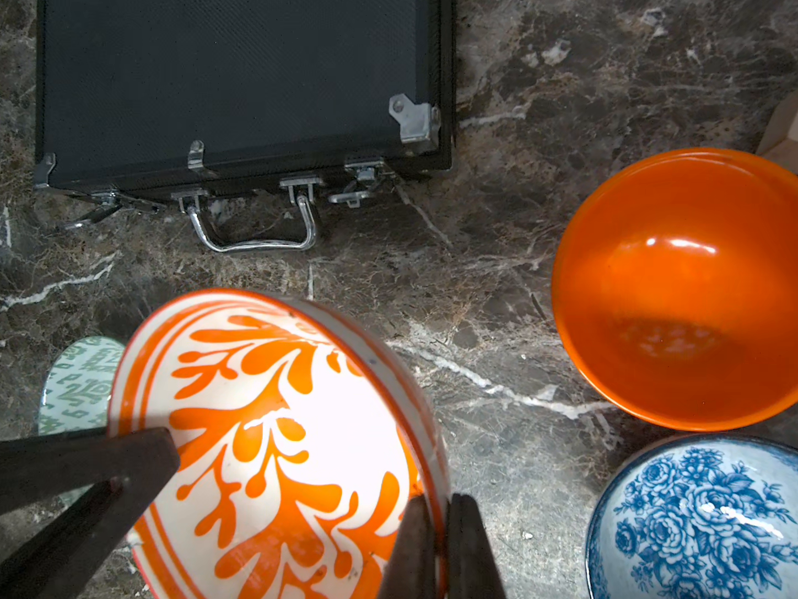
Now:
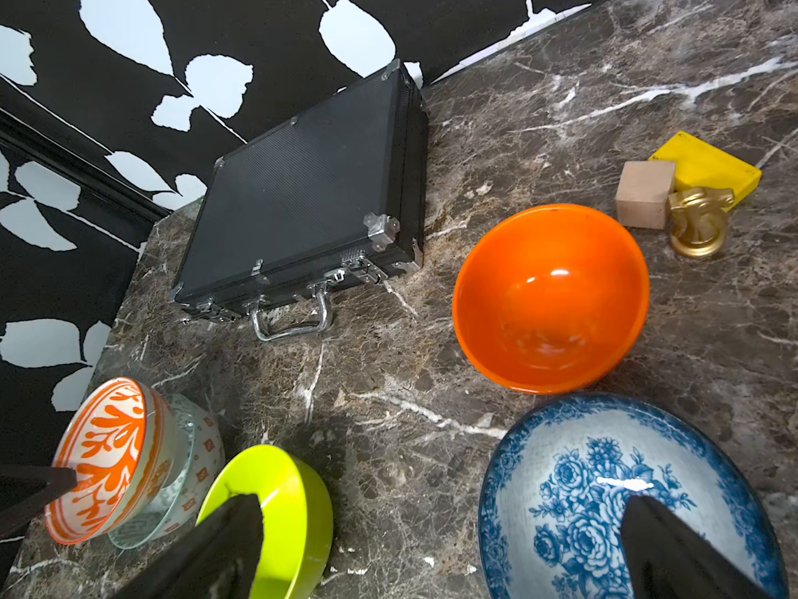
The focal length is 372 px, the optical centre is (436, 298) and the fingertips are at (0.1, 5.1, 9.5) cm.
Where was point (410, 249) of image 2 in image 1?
[447, 148]
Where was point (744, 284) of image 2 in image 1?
out of view
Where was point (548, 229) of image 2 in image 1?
[705, 190]
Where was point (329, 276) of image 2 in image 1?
[317, 177]
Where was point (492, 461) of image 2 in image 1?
[604, 496]
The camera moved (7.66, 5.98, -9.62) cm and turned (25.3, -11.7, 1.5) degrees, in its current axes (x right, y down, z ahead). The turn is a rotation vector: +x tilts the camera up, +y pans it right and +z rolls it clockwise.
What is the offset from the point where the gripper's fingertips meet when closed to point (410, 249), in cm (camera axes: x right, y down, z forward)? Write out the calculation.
Match in image 1: (447, 148)
Lens distortion: small
Corrected for the turn = (447, 148) rotated by (-25.3, 11.7, -1.5) degrees = (520, 318)
Parallax in x = 520 − 410 = 110 px
Pixels from centre = 520 − 436 = 84 px
Depth = (focal length × move right − pixels from centre × move ahead) / parallax = (372 × 7.66 − 84 × (-9.62)) / 110 = (2849.52 − (-808.08)) / 110 = 3657.6 / 110 = 33.3 cm
Right of the camera ≈ -2.3 cm
Down from the camera ≈ -4.1 cm
Offset = (right, down, depth) − fingertips = (-2.3, -4.1, 33.3) − (0.1, 5.1, 9.5) = (-2.4, -9.2, 23.8) cm
Between the fingers? no
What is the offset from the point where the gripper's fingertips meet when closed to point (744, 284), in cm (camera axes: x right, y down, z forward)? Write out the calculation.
Match in image 1: out of view, so can't triangulate
Estimated depth ≈ 22.0 cm
Right of the camera = (x − centre x) × depth / focal length = (744 − 436) × 22.0 / 372 = 18.2 cm
Down from the camera = (y − centre y) × depth / focal length = (284 − 298) × 22.0 / 372 = -0.8 cm
Offset = (right, down, depth) − fingertips = (18.2, -0.8, 22.0) − (0.1, 5.1, 9.5) = (18.1, -5.9, 12.5) cm
Between the fingers? no
